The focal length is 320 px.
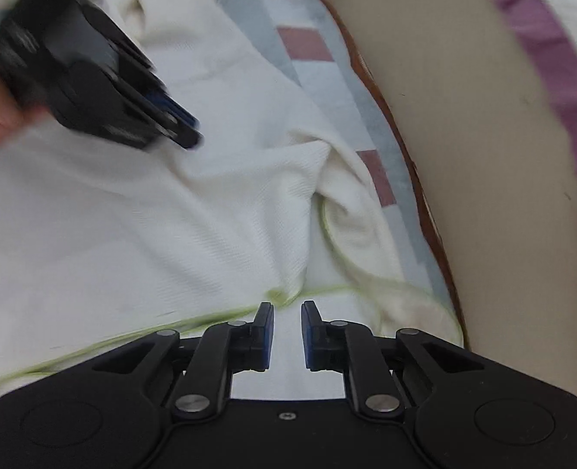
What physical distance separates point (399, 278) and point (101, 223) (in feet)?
0.903

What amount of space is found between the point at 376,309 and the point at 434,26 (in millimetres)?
292

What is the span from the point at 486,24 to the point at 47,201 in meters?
0.417

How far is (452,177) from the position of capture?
30.6cm

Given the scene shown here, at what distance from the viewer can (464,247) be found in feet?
1.024

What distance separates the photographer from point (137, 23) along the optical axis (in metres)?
0.282

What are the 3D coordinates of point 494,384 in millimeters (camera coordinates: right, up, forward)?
(46, -33, 55)

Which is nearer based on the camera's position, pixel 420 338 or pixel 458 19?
pixel 420 338

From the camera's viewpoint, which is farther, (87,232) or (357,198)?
(357,198)

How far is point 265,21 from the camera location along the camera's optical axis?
0.342 meters

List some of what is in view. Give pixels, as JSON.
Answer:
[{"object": "purple-edged quilt", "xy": [559, 68]}]

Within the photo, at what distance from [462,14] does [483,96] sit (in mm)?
84

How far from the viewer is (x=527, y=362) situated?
0.822 ft

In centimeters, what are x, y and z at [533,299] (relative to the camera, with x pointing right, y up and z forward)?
(23.7, -6.2, 24.1)

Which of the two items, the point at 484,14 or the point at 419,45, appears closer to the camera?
the point at 484,14

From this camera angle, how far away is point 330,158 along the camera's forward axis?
313mm

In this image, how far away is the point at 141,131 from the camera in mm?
209

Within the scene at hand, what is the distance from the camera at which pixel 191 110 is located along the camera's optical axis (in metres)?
0.276
